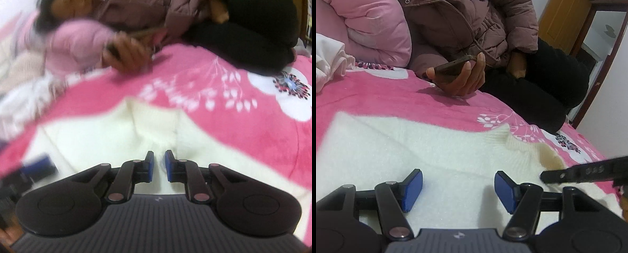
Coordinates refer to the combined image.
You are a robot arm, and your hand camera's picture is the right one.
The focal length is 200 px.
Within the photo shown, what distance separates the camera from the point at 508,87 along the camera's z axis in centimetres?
57.4

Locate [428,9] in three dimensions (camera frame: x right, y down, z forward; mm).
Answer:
(-102, -293, 420)

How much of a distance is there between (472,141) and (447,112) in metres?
0.105

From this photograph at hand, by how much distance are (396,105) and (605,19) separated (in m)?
3.089

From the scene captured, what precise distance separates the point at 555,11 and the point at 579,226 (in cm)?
232.6

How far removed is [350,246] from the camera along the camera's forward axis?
1.77 inches

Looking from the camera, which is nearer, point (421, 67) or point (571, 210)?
point (571, 210)

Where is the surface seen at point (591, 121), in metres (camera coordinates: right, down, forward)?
(1.168, -0.051, 1.681)

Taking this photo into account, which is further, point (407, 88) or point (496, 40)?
point (496, 40)

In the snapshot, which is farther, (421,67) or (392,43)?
(421,67)

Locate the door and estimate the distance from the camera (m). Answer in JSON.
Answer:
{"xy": [562, 11], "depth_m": 1.813}

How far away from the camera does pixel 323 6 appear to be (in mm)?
275

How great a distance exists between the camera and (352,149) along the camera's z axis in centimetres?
14.2

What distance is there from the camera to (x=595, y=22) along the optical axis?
2.241 meters

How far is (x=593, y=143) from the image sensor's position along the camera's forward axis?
1575 mm

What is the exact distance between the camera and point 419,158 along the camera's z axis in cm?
17.2

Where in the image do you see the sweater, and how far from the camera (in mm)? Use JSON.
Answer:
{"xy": [409, 149], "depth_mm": 177}

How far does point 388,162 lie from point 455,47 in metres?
0.453

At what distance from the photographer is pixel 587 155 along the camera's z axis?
1.826 feet
